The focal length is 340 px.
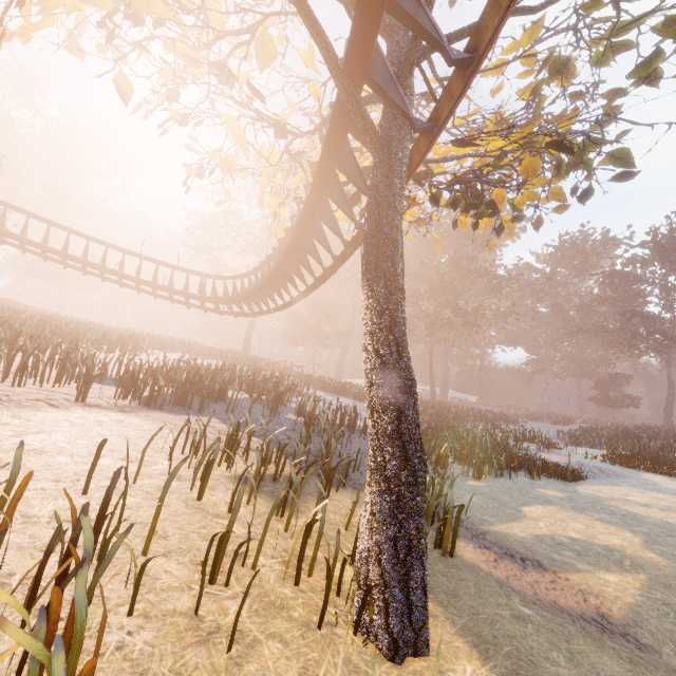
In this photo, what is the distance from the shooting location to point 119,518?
4.16m

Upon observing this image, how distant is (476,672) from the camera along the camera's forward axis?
341 cm

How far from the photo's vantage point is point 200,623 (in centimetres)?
318

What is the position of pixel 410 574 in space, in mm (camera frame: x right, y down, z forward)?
(756, 2468, 3533)

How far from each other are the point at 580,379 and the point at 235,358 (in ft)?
222

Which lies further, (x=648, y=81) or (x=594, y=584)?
(x=648, y=81)

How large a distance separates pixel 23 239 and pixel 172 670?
21.7m

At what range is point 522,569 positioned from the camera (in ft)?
19.0

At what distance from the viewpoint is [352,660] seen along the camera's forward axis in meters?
3.19

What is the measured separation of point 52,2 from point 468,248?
59249mm

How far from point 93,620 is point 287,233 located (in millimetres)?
11338

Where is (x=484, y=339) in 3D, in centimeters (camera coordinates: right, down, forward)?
(2967, 32, 6856)

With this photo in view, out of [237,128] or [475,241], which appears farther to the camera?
[475,241]

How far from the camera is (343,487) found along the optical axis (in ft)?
24.5

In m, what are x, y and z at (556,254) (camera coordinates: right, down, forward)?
(42.15, -16.23, 65.31)

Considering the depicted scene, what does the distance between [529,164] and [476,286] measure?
41.5 m

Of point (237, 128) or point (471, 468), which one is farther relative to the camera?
point (471, 468)

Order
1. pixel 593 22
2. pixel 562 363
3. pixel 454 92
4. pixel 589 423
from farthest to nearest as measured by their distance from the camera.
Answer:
pixel 562 363 > pixel 589 423 > pixel 593 22 > pixel 454 92

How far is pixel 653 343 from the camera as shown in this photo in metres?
41.5

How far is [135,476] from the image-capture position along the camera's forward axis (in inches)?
209

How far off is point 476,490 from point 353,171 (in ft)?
32.4

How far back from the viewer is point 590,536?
7.85 metres

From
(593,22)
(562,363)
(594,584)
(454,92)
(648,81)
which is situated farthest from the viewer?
(562,363)
